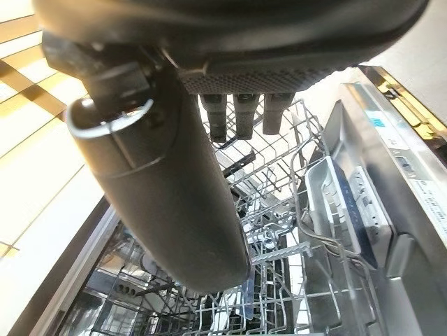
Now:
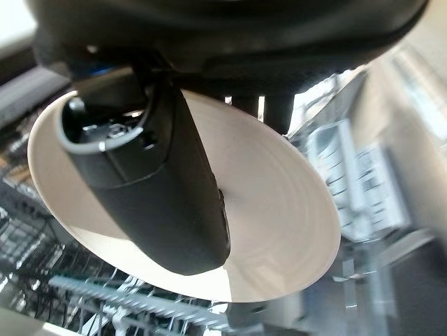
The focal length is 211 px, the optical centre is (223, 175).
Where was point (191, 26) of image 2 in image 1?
on the gripper
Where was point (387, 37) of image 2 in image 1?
on the gripper
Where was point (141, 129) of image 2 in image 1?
moved
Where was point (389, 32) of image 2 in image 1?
on the gripper
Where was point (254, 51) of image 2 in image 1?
on the gripper
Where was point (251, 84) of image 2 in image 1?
on the gripper
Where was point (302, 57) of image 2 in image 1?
on the gripper
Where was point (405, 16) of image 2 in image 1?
on the gripper
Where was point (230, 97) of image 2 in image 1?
on the gripper
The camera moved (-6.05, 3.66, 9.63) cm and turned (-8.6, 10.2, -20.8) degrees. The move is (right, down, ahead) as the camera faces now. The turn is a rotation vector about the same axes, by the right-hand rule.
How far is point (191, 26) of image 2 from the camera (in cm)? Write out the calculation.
Same point in image 1: it moves with the camera, so can't triangulate
Estimated depth ≈ 4.2 cm
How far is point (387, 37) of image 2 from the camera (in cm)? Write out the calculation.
Same point in image 1: it moves with the camera, so can't triangulate
Estimated depth ≈ 4.6 cm
